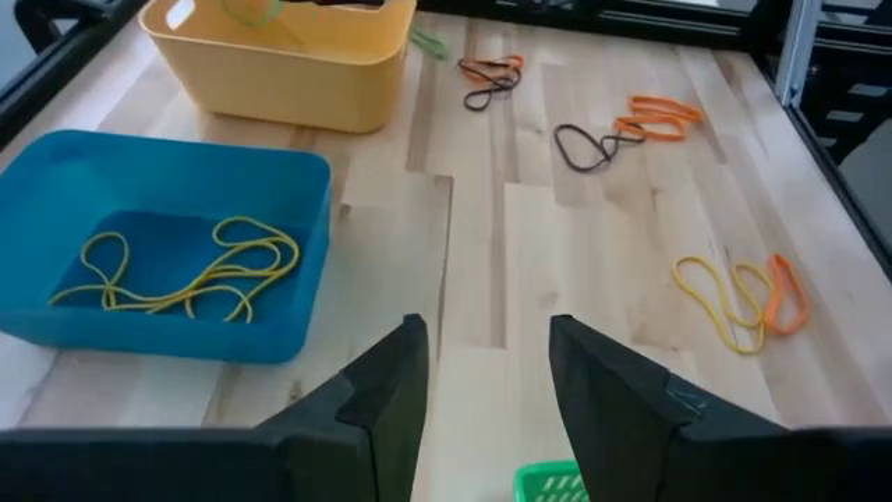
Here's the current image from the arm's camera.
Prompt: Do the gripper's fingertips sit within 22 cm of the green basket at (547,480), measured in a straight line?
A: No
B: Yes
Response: B

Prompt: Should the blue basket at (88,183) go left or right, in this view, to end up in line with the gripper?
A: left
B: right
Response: B

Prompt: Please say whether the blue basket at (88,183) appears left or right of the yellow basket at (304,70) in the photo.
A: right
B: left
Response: B

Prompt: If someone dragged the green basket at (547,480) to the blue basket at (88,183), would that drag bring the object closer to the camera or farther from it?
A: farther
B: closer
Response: A

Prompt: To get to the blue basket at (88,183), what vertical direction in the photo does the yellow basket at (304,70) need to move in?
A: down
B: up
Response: A

